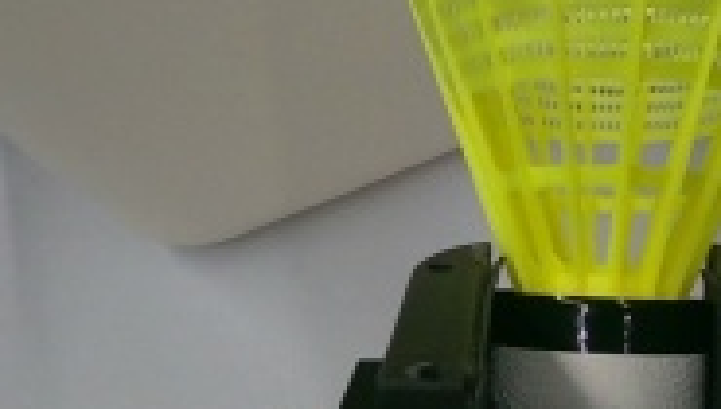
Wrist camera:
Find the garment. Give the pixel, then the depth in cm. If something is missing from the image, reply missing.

missing

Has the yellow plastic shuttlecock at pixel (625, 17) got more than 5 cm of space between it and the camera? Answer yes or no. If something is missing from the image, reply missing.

yes

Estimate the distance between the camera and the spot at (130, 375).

Roughly 26.7 cm.

